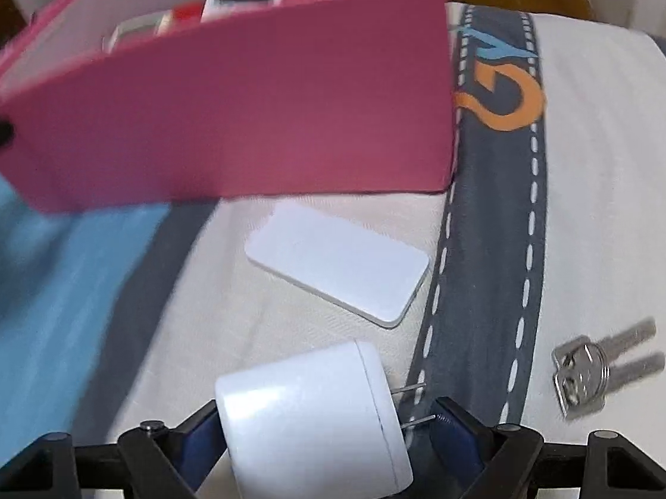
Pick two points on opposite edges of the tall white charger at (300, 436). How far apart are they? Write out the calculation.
Physical span ~ 4.9 cm
Opposite edges: (230, 455), (395, 411)
Span in pixels = sqrt((395 - 230)**2 + (455 - 411)**2) = 171 px
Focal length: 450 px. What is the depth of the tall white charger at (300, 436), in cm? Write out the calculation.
Depth = focal length * physical span / span in pixels = 450 * 4.9 / 171 = 12.9 cm
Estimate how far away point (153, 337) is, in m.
0.211
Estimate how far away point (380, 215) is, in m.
0.214
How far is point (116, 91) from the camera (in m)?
0.166
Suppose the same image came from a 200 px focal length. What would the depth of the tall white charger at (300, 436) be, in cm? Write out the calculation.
Depth = focal length * physical span / span in pixels = 200 * 4.9 / 171 = 5.7 cm
